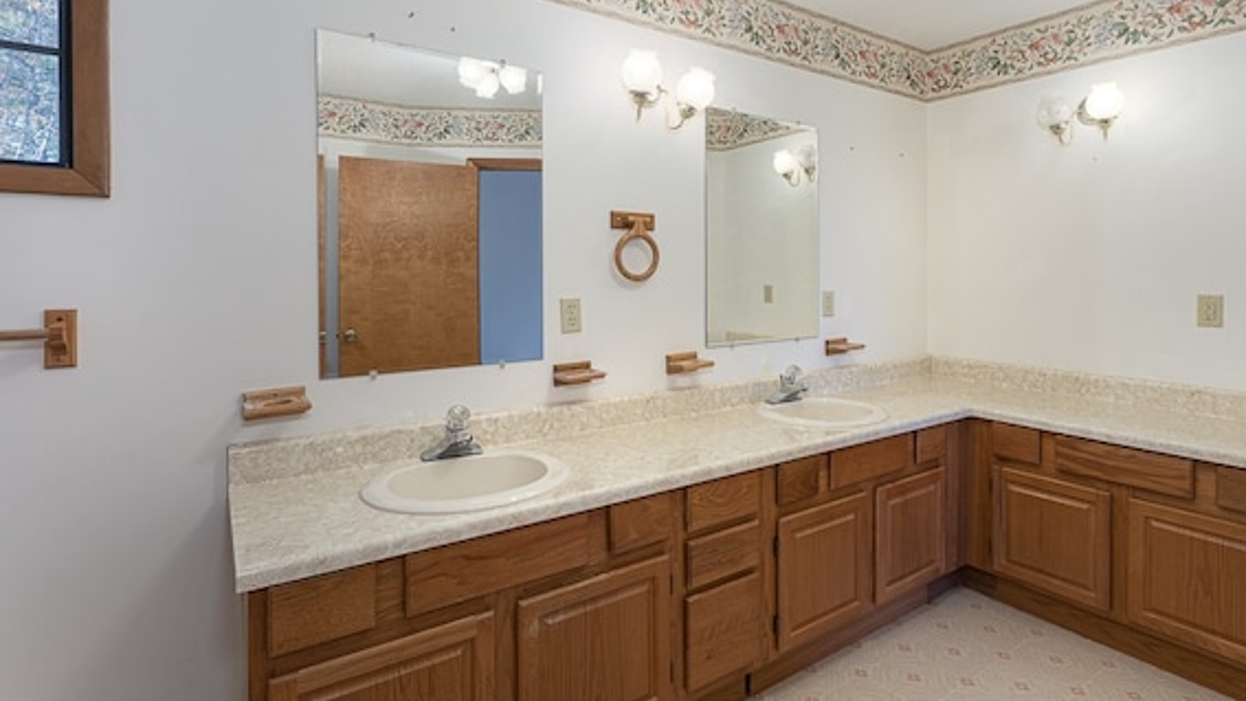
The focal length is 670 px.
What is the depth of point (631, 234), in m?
2.242
